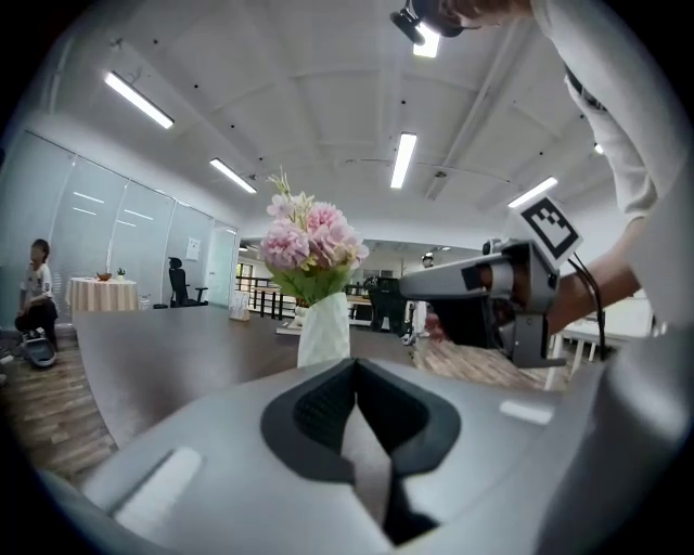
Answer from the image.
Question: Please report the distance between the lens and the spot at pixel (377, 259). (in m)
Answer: The depth is 5.218 m.

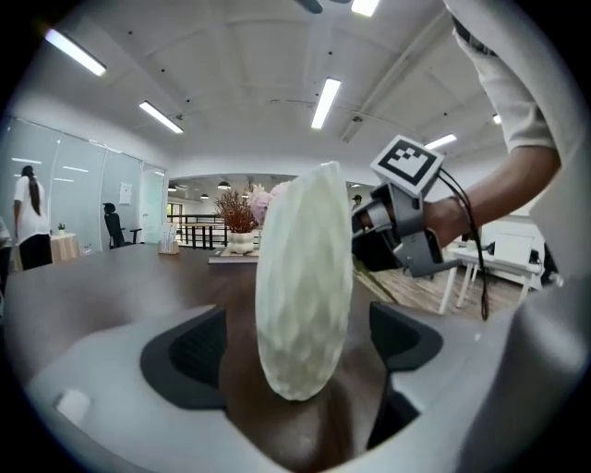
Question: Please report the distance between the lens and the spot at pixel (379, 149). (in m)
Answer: The depth is 3.603 m.

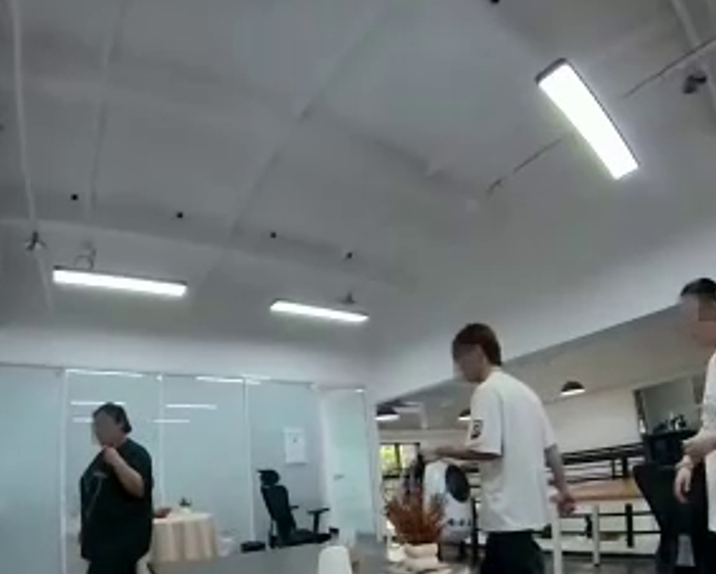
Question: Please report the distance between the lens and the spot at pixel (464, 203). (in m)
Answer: The depth is 4.137 m.

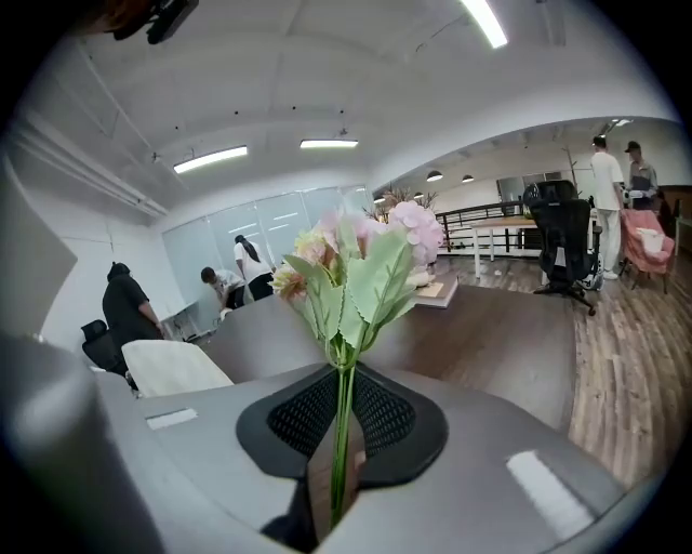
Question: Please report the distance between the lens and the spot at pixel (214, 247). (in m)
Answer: The depth is 2.783 m.

